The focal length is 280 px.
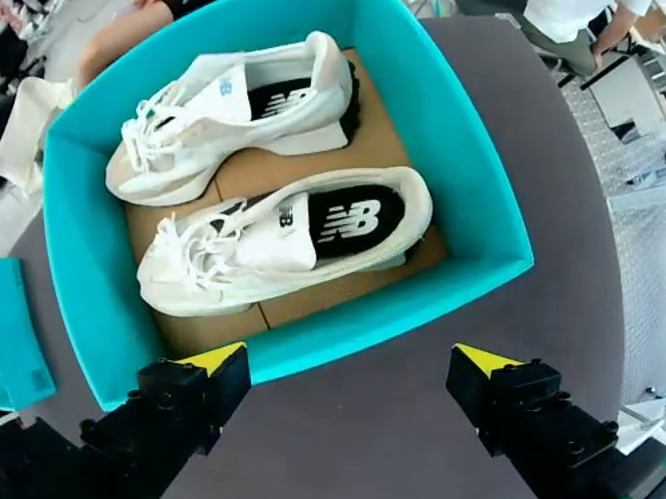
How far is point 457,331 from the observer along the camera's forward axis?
0.946ft

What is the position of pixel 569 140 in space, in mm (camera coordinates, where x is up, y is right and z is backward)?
(166, 356, -290)

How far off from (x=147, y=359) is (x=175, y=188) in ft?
0.63

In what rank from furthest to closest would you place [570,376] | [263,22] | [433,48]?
[570,376], [263,22], [433,48]

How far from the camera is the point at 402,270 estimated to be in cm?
28.6

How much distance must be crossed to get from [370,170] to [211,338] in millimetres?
250

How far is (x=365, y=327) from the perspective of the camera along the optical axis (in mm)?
169

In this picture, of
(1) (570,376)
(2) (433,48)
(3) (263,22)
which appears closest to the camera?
(2) (433,48)

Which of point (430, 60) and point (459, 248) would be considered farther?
point (459, 248)

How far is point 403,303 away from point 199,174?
226mm

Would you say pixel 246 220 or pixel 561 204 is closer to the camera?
pixel 246 220

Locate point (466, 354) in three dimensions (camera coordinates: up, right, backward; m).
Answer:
(-0.039, 0.048, -0.089)

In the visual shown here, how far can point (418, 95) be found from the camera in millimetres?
204

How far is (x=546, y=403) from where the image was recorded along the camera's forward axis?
0.05 meters

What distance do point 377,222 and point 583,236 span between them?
1.057ft

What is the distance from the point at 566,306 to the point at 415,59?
361mm

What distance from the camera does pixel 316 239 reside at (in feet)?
0.81

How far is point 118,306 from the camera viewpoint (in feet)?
0.78

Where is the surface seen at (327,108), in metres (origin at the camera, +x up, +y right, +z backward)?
(0.115, -0.006, -0.209)

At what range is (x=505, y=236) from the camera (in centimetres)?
16.9

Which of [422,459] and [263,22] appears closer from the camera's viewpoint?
[263,22]

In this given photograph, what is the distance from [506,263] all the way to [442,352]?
0.17 meters

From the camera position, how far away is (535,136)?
292 mm
